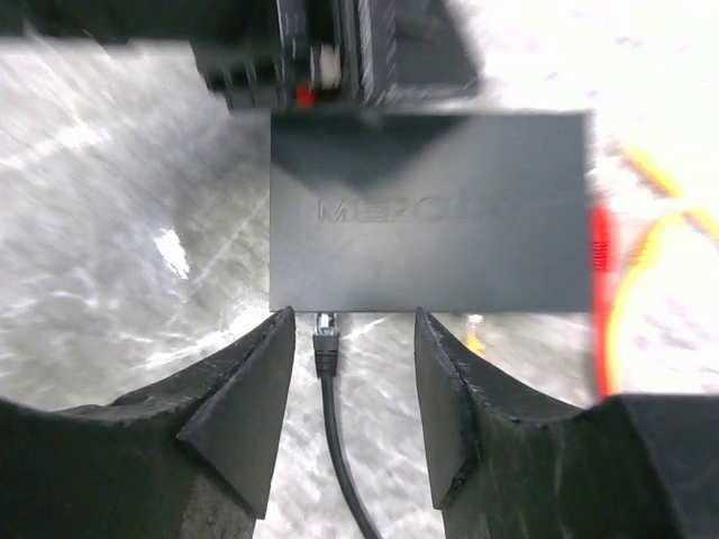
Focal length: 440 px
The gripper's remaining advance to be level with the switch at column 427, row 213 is 7.7 cm.
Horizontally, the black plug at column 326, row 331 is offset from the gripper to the left.
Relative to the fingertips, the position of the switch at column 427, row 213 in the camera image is higher.
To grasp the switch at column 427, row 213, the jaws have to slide right.
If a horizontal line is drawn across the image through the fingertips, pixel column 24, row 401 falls below it.
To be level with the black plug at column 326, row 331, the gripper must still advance 3.8 cm.
